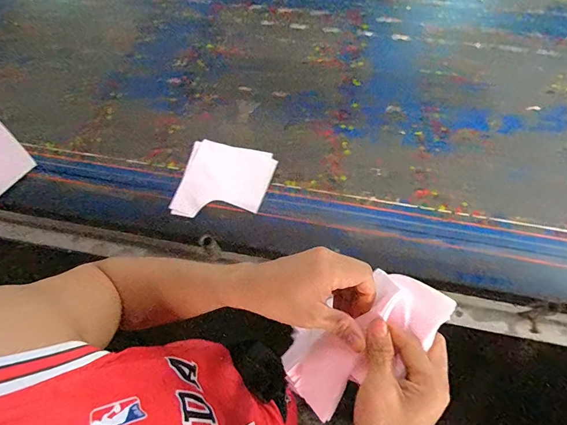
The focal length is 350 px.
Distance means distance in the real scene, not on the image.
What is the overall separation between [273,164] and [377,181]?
192 mm

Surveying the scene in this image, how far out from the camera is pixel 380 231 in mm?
603

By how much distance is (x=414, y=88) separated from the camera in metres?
0.729

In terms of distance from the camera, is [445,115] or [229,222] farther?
[445,115]

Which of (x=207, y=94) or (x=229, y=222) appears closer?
(x=229, y=222)

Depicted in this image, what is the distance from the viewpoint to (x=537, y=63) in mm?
751

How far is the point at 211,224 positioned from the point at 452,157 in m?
0.461

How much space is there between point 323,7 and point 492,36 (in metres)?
0.385

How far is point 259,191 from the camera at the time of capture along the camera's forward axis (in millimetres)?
637

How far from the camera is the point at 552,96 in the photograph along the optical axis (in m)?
0.720

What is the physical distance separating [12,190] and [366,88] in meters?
0.726

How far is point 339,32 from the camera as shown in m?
0.805

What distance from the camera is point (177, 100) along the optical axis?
2.395 ft

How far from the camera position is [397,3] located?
2.807 ft

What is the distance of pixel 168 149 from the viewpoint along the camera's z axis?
26.81 inches

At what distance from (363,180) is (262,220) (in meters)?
0.198

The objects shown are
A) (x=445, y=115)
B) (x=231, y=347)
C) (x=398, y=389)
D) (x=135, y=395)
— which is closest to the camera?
(x=135, y=395)

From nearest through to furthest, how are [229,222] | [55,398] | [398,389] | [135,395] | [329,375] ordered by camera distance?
[55,398] < [135,395] < [398,389] < [329,375] < [229,222]

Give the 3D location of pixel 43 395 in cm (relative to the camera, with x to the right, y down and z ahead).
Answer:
(-14.5, 11.0, 21.2)

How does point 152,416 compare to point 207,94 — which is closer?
point 152,416

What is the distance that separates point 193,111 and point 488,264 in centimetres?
61.1

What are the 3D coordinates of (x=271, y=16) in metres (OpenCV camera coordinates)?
(-0.029, -0.464, 0.835)

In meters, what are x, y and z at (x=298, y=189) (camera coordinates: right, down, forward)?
(0.027, -0.042, 0.641)
